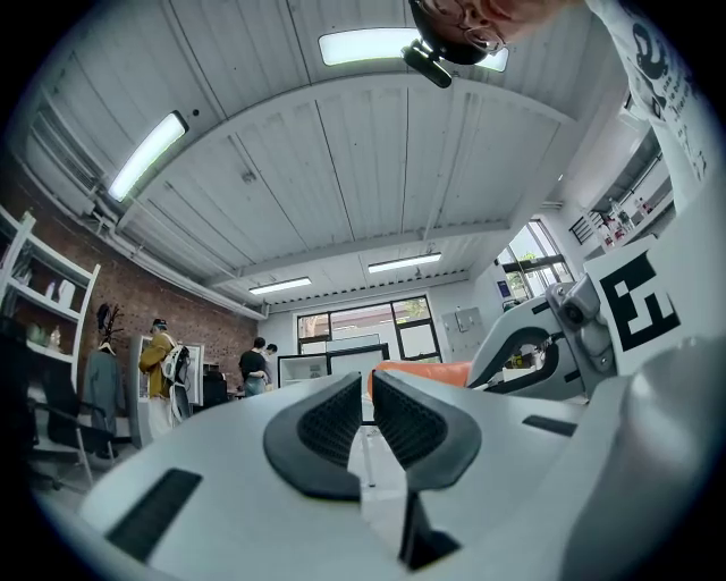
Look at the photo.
Is the surface at [421, 302] in excess of 7 m from the lens? Answer yes or no.
No
Is the surface at [479, 171] in excess of 1 m from the lens? Answer yes or no.
Yes
Is the surface at [424, 246] in excess of 1 m from the lens? Answer yes or no.
Yes
Is the surface at [229, 218] in excess of 1 m from the lens? Answer yes or no.
Yes
Is the surface at [489, 221] in excess of 1 m from the lens? Answer yes or no.
Yes
Is the surface at [214, 258] in excess of 6 m from the lens? Answer yes or no.
No
